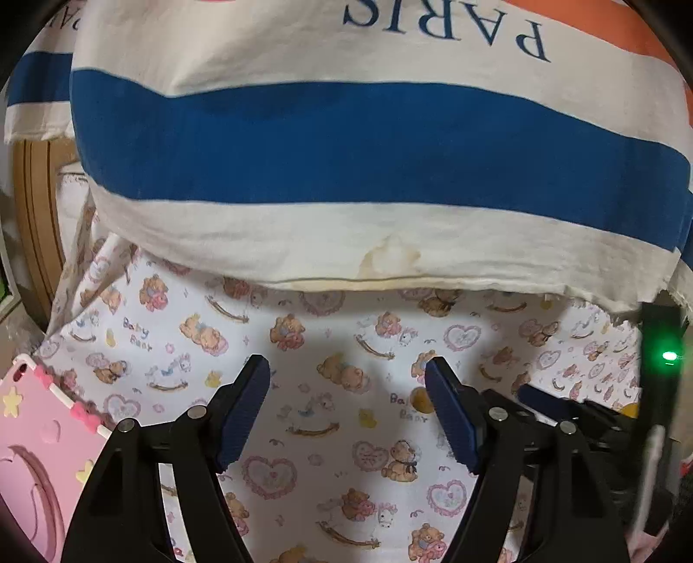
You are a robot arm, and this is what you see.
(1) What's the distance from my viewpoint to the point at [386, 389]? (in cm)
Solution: It's about 22.4 centimeters away.
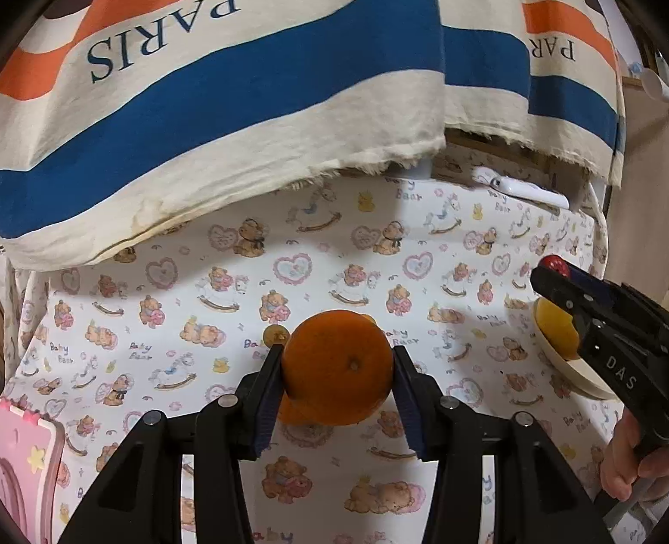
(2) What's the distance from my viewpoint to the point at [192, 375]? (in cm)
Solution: It's about 18.9 centimeters away.
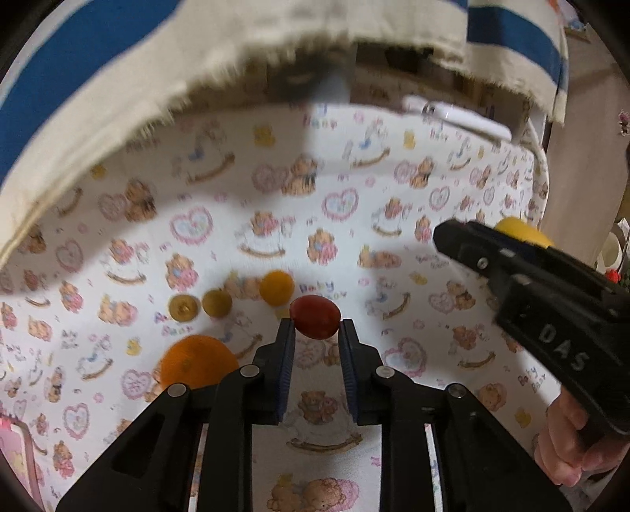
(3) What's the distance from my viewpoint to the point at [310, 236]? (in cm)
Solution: It's about 22.0 centimeters away.
